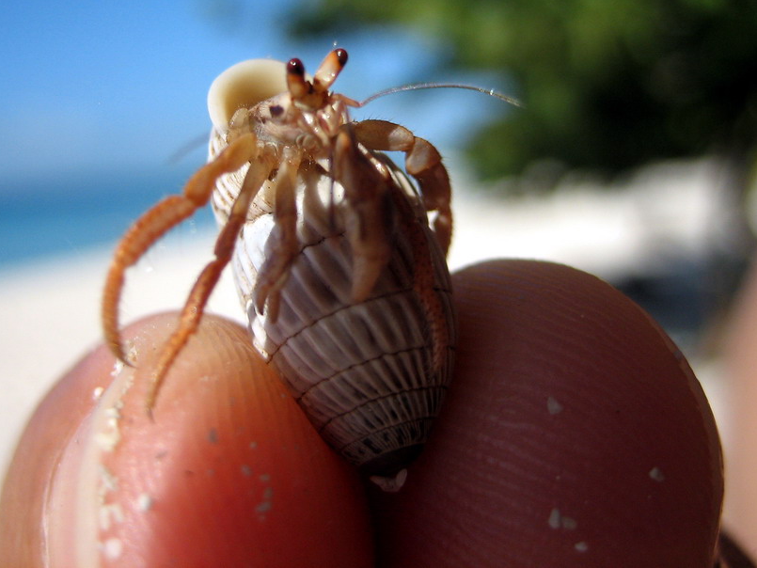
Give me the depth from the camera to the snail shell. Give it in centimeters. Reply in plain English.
Around 4.5 cm.
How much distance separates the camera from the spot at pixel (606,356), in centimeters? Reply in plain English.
The camera is 4.7 cm from the spot at pixel (606,356).
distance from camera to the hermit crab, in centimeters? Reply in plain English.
Maybe 4.5 cm.
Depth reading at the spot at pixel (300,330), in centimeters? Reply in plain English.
It's 4.6 cm away.
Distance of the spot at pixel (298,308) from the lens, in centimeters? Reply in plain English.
It's roughly 4.6 cm from the lens.
